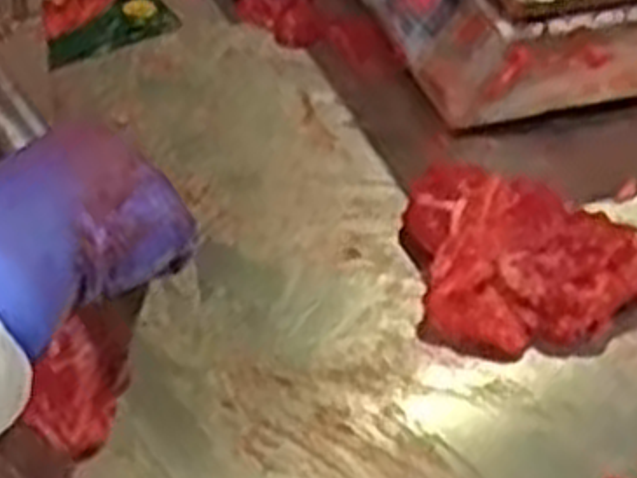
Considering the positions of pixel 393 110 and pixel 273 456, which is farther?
pixel 393 110

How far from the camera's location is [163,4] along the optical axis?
1.001 meters

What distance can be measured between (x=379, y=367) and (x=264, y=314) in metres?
0.072

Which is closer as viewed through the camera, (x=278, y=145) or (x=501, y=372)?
(x=501, y=372)

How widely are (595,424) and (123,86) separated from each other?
0.375 m

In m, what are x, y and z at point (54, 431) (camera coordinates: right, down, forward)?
(-0.129, 0.095, 0.671)

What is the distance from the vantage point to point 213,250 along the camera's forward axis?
2.722 feet

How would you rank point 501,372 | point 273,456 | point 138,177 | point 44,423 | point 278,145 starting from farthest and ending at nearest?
point 278,145, point 501,372, point 273,456, point 44,423, point 138,177

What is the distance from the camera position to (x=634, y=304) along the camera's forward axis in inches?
33.61

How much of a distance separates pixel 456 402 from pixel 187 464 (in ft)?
0.535

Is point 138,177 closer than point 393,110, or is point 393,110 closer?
point 138,177

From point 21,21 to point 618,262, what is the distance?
427 millimetres

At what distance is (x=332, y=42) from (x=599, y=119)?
0.194 meters

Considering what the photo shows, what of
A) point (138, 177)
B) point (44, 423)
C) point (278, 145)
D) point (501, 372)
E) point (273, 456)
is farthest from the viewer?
point (278, 145)

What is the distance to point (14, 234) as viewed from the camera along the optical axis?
0.514 m

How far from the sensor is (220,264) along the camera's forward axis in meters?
0.825

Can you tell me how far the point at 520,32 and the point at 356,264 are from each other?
19.7 centimetres

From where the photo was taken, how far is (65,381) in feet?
2.188

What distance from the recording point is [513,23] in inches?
35.87

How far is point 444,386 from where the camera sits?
2.621 feet

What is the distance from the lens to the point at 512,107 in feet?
3.100

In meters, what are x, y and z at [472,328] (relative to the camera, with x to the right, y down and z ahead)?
(0.088, 0.052, 0.811)

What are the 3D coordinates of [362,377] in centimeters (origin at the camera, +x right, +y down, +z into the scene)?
(2.4, 7.8, 78.7)
